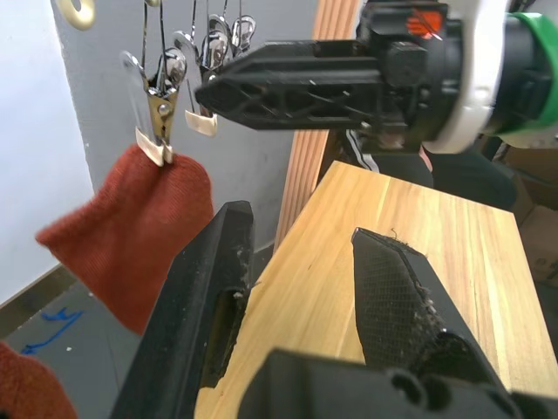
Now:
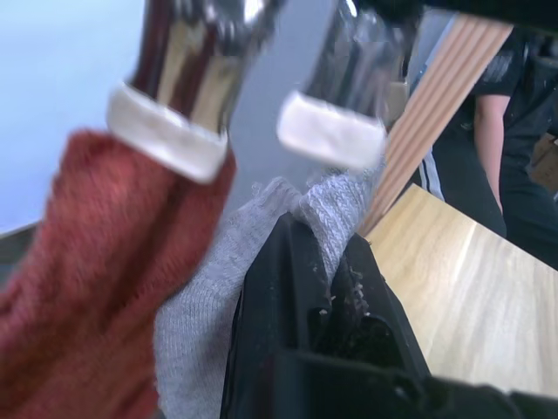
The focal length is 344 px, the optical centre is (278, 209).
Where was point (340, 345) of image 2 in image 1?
on the gripper
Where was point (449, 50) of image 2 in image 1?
hidden
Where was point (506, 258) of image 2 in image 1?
[412, 197]
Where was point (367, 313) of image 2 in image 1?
on the gripper
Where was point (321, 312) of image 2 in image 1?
on the gripper
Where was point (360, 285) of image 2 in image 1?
on the gripper
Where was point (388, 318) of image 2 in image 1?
on the gripper
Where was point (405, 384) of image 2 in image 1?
on the gripper
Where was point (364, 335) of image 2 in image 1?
on the gripper
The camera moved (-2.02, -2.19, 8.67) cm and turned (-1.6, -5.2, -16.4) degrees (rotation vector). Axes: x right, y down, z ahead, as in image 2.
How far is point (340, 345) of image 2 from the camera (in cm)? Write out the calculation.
Match in image 1: it moves with the camera, so can't triangulate
Depth by eye ≈ 6.2 cm
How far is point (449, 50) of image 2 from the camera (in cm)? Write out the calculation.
Match in image 1: hidden, so can't triangulate
Depth by eye ≈ 31.6 cm
